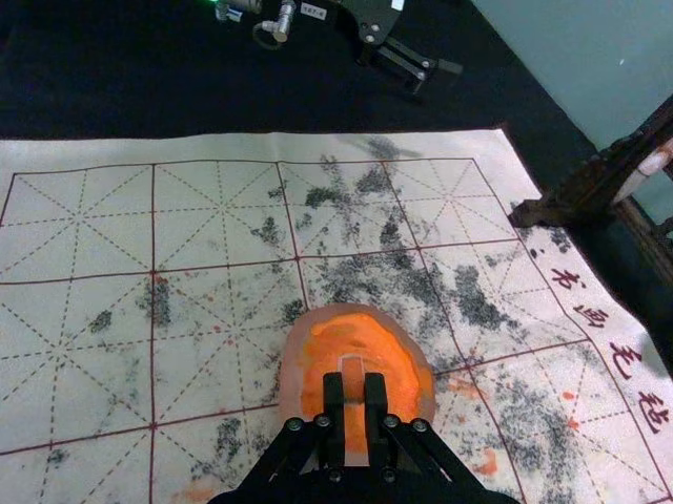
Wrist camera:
<question>What distance separates the point at <593, 121> from the camera, in mm?</question>
<answer>Roughly 453 millimetres.</answer>
<question>I need to know which of the point at <24, 392> and the point at <497, 238> is farther from the camera.</question>
<answer>I think the point at <497, 238>.</answer>
<question>How much further away from here is the point at <167, 102> than the point at <648, 149>, in mm?</question>
<answer>Looks like 86 millimetres.</answer>
<question>Which is closer: the point at <67, 402>, the point at <360, 196>?</question>
<answer>The point at <67, 402>, it seems.</answer>
